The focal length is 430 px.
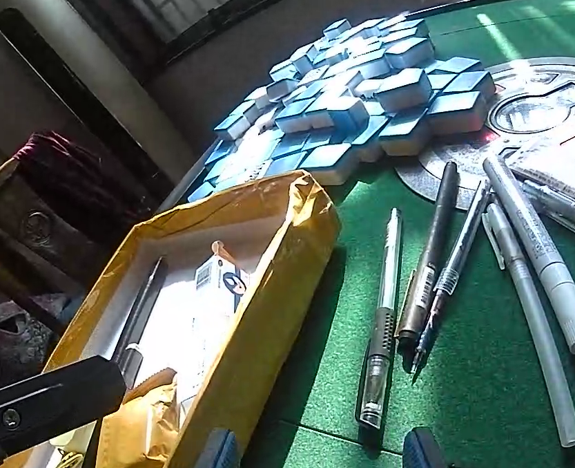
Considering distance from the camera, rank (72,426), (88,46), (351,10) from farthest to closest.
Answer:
(88,46) > (351,10) > (72,426)

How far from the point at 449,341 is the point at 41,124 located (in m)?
1.931

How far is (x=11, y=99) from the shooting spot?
1523 mm

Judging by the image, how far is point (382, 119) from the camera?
1.125ft

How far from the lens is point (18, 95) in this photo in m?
1.531

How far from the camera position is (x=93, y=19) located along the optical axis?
66.44 inches

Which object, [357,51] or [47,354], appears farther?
[47,354]

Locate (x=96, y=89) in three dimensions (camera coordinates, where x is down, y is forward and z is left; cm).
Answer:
(-66.0, 164.0, 81.1)

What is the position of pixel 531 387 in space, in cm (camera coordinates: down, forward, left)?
(5.9, 14.6, -10.1)

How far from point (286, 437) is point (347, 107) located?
272 mm

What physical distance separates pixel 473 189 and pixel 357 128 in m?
0.136

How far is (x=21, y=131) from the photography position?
1.586 meters

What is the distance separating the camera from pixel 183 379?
0.240m

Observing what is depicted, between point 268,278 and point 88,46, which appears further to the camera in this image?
point 88,46

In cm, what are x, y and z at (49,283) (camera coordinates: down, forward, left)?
(16.1, 165.9, 105.0)

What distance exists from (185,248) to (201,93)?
162.0 cm

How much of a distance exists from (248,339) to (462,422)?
106 mm

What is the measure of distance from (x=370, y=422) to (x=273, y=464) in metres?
0.058

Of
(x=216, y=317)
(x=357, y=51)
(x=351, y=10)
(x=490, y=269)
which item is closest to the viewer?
(x=490, y=269)

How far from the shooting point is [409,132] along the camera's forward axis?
30.6 centimetres

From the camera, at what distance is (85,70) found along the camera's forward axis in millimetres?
1611

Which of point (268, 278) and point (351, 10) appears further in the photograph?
point (351, 10)

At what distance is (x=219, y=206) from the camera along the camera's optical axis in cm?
34.1
